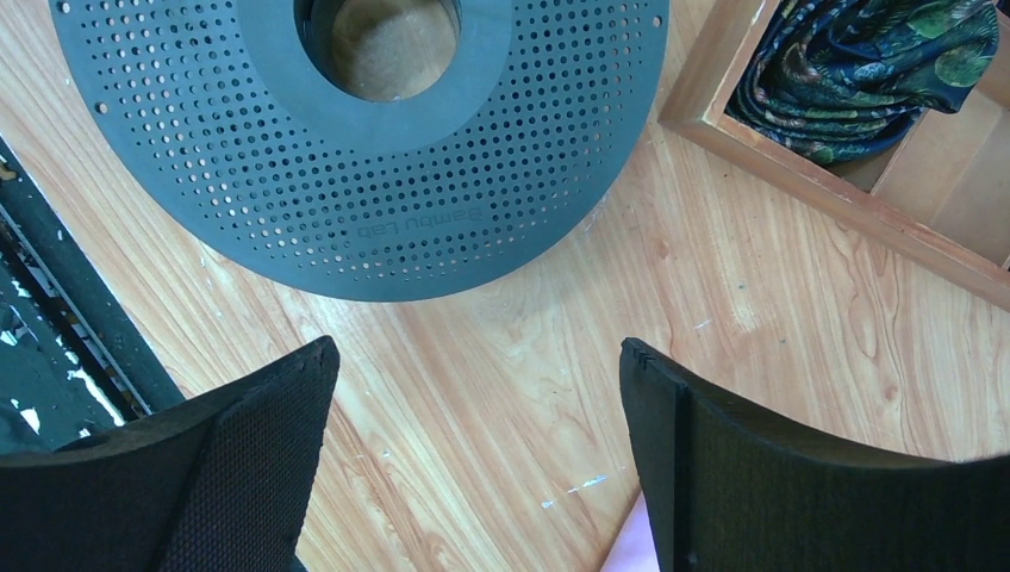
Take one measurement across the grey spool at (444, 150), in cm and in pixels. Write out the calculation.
Physical size ≈ 17.8 cm
Endpoints: (114, 150), (630, 150)
Apparent size = 630 - 114 = 516 px
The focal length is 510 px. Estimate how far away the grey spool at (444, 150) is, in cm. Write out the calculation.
Depth = focal length * physical size / apparent size = 510 * 17.8 / 516 = 17.6 cm
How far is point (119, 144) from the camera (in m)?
0.169
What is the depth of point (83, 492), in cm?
5.8
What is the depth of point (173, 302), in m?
0.252
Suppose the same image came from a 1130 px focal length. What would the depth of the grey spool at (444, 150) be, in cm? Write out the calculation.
Depth = focal length * physical size / apparent size = 1130 * 17.8 / 516 = 39.0 cm
